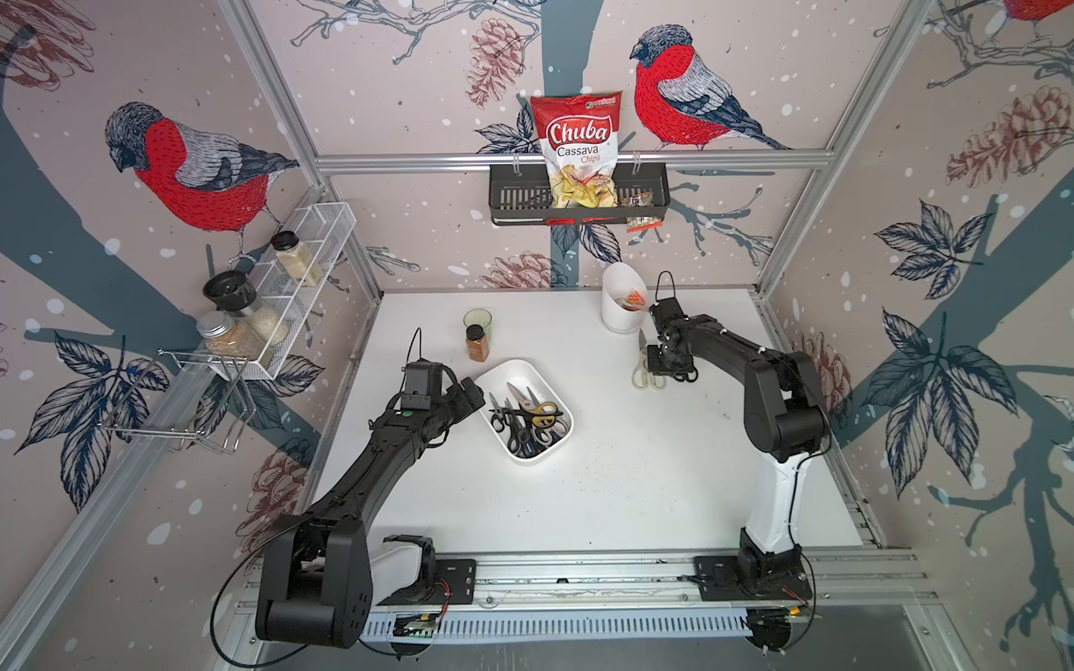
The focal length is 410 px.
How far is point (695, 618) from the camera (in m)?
0.714
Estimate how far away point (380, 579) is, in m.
0.524
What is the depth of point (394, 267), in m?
1.216
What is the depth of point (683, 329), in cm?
74.6
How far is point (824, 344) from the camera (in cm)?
101.2
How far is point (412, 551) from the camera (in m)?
0.627
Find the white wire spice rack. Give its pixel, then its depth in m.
(287, 287), 0.806 m
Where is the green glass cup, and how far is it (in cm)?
(475, 316), 109.7 cm
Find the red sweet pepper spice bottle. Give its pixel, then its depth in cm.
(477, 343), 101.4 cm
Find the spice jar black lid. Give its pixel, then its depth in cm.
(295, 255), 74.4 cm
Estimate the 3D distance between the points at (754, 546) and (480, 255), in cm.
94.2
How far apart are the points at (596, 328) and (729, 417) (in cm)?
40.5
